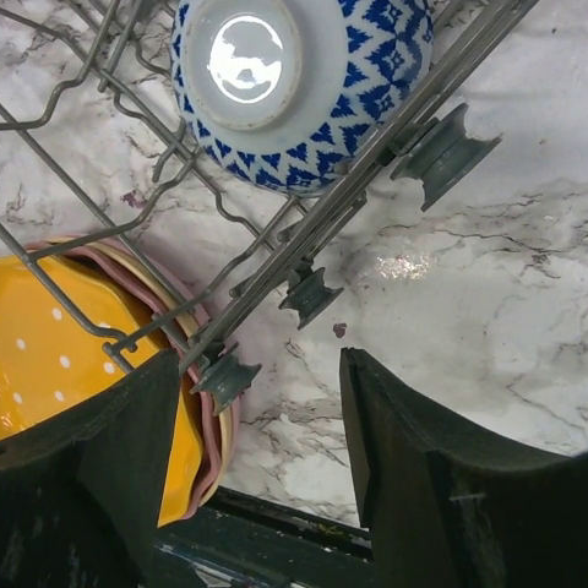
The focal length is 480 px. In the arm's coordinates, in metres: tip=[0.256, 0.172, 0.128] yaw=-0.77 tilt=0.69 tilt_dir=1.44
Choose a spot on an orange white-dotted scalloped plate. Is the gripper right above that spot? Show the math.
Orange white-dotted scalloped plate: at (25, 361)
Going straight down, the gripper lands at: (369, 267)
Gap right in the image ≈ -0.215 m
Gap up in the image ≈ -0.073 m
Image right, in the arm's axes = (cos(yaw), sin(yaw)) = (cos(-0.77), sin(-0.77)) = (0.718, -0.696)
Image up, in the arm's axes = (-sin(yaw), cos(yaw)) = (0.696, 0.718)
Move = gap right * image right + gap up * image up = -0.215 * (0.718, -0.696) + (-0.073) * (0.696, 0.718) = (-0.205, 0.097) m
Goal = tip + move = (0.256, 0.172) + (-0.205, 0.097) = (0.051, 0.269) m
Distance to move = sqrt((-0.205)^2 + 0.097^2) = 0.227 m
Lined up (within 0.02 m)? 0.227 >= 0.02, so no
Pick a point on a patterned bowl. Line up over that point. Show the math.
Patterned bowl: at (283, 82)
Going straight down, the gripper lands at: (369, 267)
Gap right in the image ≈ -0.014 m
Gap up in the image ≈ 0.083 m
Image right, in the arm's axes = (cos(yaw), sin(yaw)) = (cos(-0.77), sin(-0.77)) = (0.718, -0.696)
Image up, in the arm's axes = (-sin(yaw), cos(yaw)) = (0.696, 0.718)
Move = gap right * image right + gap up * image up = -0.014 * (0.718, -0.696) + 0.083 * (0.696, 0.718) = (0.048, 0.069) m
Goal = tip + move = (0.256, 0.172) + (0.048, 0.069) = (0.304, 0.241) m
Distance to move = sqrt(0.048^2 + 0.069^2) = 0.084 m
Already lined up (within 0.02 m)? 0.084 >= 0.02, so no
